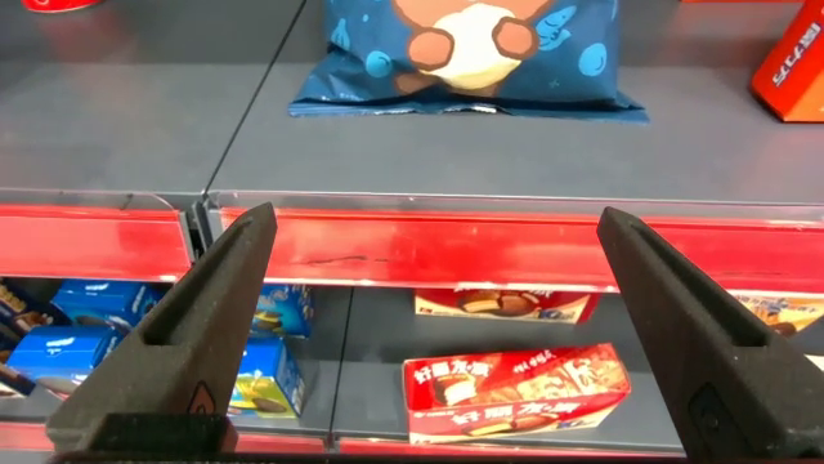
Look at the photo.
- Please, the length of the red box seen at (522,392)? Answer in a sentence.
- I'd put the red box seen at (522,392) at 23.7 centimeters.
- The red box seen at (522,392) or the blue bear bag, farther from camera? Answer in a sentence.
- The red box is further.
